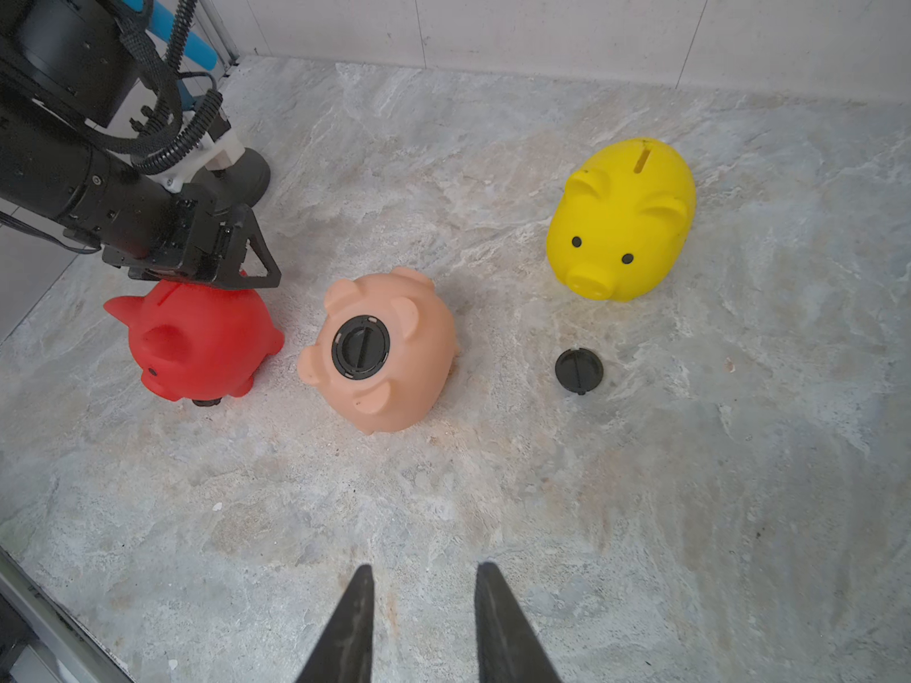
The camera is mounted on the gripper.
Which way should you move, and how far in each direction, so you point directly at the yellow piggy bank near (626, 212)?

137 mm right / 56 mm up

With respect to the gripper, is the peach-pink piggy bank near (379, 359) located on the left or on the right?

Left

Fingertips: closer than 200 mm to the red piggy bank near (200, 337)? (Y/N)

N

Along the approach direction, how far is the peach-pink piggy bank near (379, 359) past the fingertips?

174 mm

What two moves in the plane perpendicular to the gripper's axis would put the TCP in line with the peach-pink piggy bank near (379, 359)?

33 mm left / 29 mm down

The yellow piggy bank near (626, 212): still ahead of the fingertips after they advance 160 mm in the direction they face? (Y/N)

Y

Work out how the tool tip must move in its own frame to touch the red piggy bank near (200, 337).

184 mm left / 35 mm down / 223 mm forward

